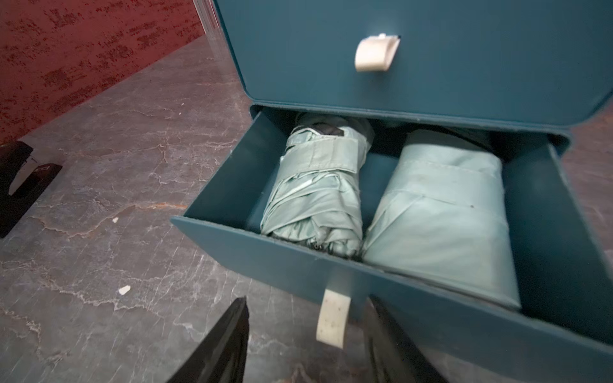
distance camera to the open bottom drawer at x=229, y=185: 0.159 m
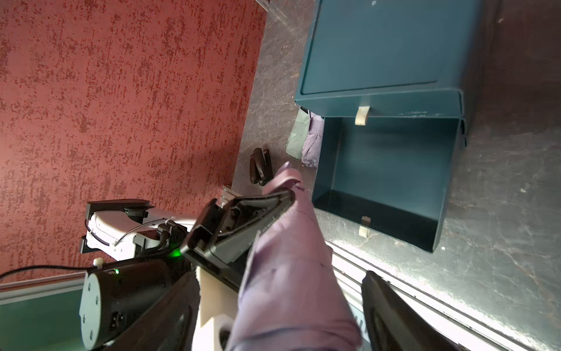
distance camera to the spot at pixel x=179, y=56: 0.639 m
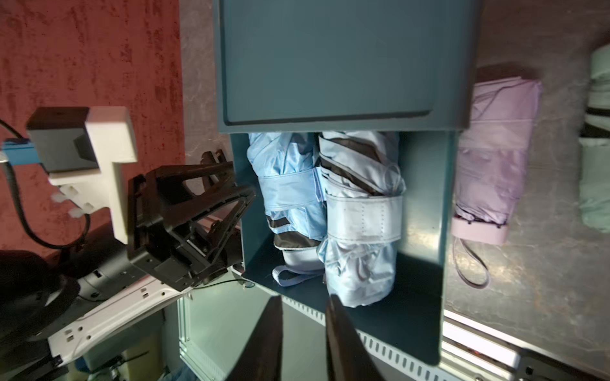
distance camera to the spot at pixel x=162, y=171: 0.211 m
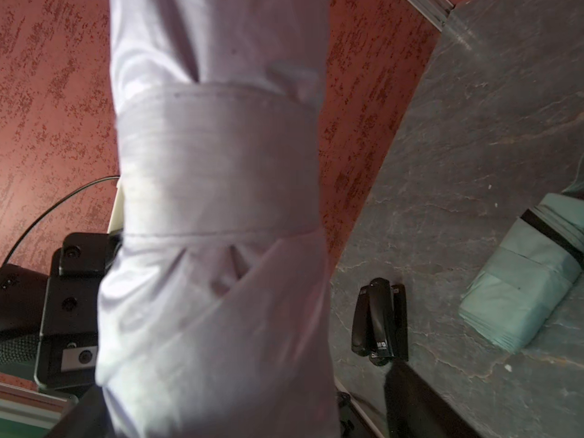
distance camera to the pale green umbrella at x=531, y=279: 0.338 m
